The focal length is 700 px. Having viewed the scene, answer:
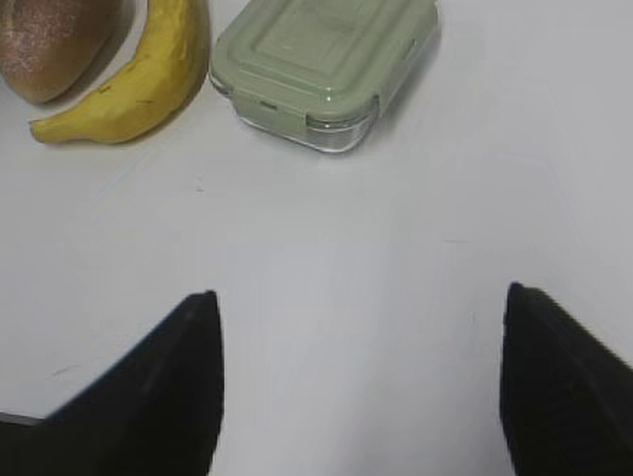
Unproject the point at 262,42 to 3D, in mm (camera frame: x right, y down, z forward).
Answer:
(-31, -113, 404)

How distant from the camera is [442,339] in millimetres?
368

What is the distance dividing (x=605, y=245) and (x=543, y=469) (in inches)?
12.46

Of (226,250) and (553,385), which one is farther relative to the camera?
(226,250)

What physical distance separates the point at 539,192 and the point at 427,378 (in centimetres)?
13.3

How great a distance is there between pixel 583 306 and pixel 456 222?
0.08 meters

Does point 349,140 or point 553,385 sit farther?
point 349,140

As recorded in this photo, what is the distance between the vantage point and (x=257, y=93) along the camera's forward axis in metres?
0.39

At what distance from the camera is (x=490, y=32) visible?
476 mm

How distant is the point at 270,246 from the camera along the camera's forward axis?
404mm

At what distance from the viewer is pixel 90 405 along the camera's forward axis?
0.09 metres

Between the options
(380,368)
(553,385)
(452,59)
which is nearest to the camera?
(553,385)

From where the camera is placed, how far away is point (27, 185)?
43.9 cm

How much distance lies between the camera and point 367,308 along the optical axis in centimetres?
38.0

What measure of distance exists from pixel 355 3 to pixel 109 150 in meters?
0.18

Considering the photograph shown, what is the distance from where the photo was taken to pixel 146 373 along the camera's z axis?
0.305 feet

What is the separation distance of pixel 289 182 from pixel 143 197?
8.7 centimetres

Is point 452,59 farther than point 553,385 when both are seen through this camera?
Yes

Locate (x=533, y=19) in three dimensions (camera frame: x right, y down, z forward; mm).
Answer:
(153, -154, 479)

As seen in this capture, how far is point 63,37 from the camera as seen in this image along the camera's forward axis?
0.44 m

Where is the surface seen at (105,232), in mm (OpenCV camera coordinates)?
(-122, -4, 418)

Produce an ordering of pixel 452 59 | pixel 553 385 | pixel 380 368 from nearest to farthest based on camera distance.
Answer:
pixel 553 385 < pixel 380 368 < pixel 452 59

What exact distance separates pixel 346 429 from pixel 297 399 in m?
0.03
